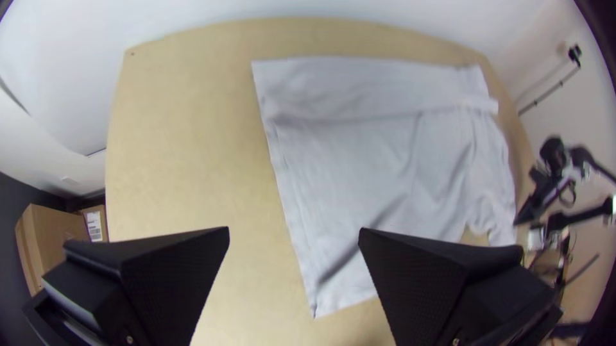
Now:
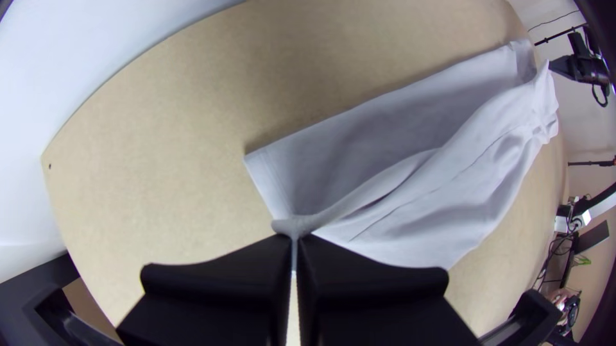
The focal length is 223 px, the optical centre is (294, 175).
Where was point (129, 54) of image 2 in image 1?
[211, 23]
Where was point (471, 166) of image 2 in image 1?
[392, 109]
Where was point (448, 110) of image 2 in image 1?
[373, 77]
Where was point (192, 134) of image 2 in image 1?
[231, 56]
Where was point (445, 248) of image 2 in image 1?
[370, 152]
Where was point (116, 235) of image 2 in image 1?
[163, 87]
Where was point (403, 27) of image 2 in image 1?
[355, 42]
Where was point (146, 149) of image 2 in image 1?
[206, 56]
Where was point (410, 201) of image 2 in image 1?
[338, 111]
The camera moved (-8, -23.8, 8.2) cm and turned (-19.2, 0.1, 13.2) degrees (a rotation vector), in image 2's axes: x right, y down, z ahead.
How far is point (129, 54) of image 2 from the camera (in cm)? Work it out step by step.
In image 1: (211, 23)
Lens distortion: too large to triangulate
Depth by eye: about 15.2 cm
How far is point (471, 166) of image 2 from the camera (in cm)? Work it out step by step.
In image 1: (392, 109)
Lens distortion: too large to triangulate
Depth by eye: about 19.3 cm
